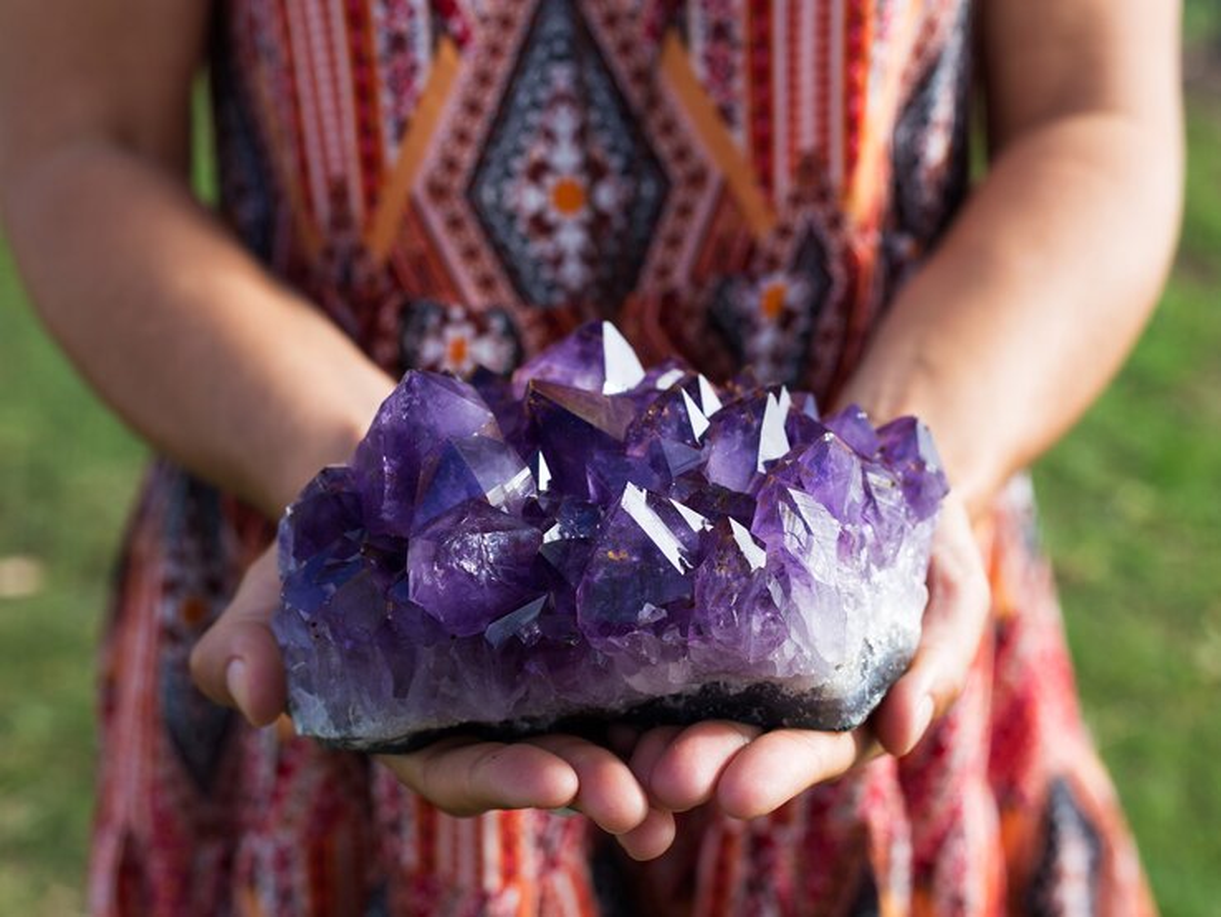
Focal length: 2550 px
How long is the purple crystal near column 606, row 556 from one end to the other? End to end, the purple crystal near column 606, row 556 spans about 18.5 cm.
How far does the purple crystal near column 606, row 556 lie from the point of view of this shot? The distance between the lens and the purple crystal near column 606, row 556 is 69.8 cm.
